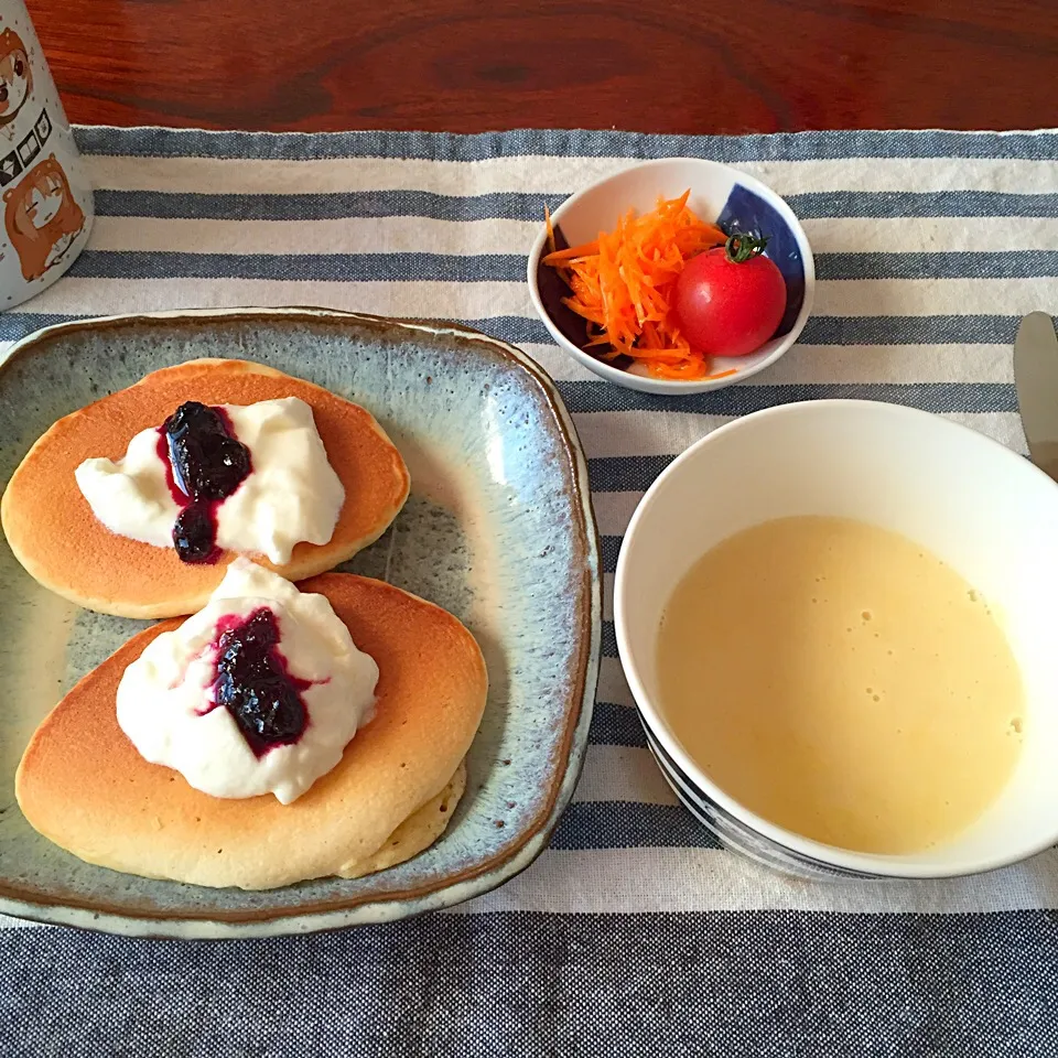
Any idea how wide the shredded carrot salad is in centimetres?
5.4 centimetres
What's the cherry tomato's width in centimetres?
3.4 centimetres
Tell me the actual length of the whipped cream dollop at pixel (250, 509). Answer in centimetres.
7.2 centimetres
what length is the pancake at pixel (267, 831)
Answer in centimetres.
12.3 centimetres
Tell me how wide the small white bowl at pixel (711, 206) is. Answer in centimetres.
9.5 centimetres
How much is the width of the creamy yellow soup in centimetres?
10.1 centimetres
